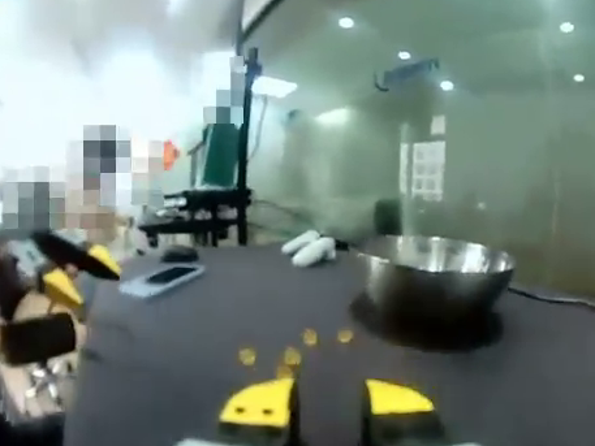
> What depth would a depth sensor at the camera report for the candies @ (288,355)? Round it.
About 24 cm.
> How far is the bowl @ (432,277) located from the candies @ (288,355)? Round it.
About 15 cm.
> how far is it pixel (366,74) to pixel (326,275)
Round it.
About 69 cm.
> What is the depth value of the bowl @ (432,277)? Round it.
About 21 cm.
